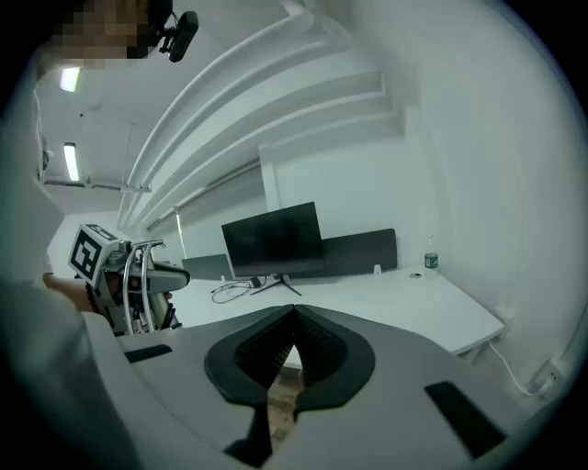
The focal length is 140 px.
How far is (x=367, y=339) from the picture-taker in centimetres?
5.4

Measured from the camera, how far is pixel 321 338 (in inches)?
2.76

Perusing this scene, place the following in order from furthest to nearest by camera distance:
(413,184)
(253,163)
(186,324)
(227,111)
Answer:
(253,163) → (227,111) → (413,184) → (186,324)

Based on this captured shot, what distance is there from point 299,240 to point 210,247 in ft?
4.347

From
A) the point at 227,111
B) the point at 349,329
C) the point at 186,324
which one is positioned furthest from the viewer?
the point at 227,111

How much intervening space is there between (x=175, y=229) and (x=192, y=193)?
817 mm

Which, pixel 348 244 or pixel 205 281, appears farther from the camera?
pixel 205 281

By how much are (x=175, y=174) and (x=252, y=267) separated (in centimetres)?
156.5

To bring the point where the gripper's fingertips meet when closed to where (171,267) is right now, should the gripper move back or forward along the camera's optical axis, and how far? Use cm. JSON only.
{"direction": "forward", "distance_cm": 6.9}

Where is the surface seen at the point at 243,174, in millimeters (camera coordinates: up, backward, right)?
(581, -1253, -509)

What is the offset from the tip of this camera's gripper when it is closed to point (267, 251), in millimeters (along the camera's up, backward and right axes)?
(-43, -663, -146)

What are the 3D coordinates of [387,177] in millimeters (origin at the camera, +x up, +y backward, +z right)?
(333, -697, 542)

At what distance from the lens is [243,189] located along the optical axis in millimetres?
1267

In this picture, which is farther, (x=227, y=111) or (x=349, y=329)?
(x=227, y=111)

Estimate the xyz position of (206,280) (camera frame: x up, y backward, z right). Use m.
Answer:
(-0.467, -1.220, -0.892)

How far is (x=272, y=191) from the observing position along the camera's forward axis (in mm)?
935

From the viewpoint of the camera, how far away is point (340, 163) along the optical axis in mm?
781

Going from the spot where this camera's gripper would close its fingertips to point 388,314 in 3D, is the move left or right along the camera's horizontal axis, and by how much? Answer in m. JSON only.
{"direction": "right", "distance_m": 0.343}

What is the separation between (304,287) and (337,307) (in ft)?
0.898

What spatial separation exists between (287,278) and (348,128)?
107.5cm

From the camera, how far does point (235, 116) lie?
2.670ft

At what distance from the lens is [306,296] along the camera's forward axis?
67.2cm

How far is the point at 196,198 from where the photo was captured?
154.8cm

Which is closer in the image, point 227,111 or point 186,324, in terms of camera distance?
point 186,324

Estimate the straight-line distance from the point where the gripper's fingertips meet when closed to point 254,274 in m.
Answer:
0.788

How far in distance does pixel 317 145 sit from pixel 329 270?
2.643 feet

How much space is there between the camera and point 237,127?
920 mm
